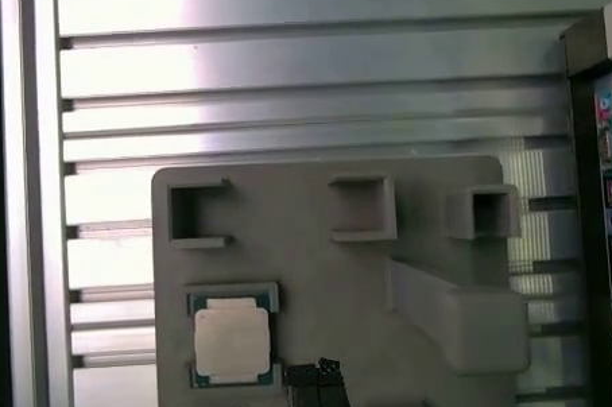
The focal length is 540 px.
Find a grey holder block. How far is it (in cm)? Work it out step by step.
Location: (477, 322)
Endpoints: (446, 361), (465, 287)
Size in pixels = sqrt((465 - 446)**2 + (361 - 287)**2) = 76 px
True size ~ 2.8 cm
Distance from the camera = focal length * true size / size in pixels = 540 * 2.8 / 76 = 19.9 cm
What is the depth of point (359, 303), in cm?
32.7
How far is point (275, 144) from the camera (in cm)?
33.8
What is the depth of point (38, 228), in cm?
33.2
